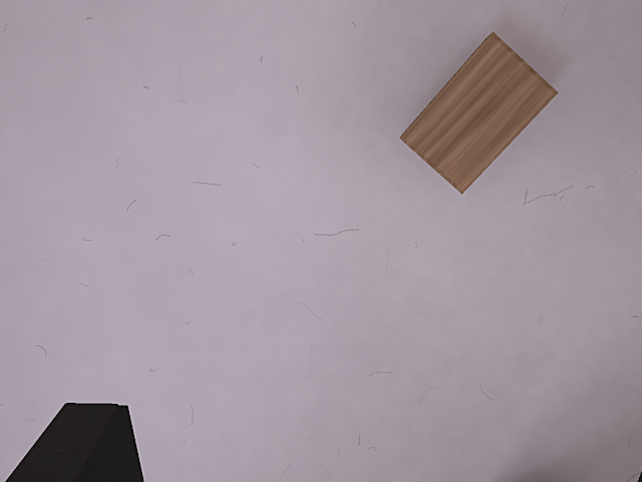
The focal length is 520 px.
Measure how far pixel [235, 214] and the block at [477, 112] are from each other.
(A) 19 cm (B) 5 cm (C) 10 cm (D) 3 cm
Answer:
(C) 10 cm
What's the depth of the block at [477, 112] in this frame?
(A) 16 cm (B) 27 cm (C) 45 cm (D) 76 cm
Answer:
(A) 16 cm
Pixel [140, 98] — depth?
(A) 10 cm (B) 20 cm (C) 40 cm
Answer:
(B) 20 cm
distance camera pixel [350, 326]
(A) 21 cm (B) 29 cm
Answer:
(A) 21 cm
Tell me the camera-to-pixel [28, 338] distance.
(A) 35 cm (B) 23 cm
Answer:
(B) 23 cm
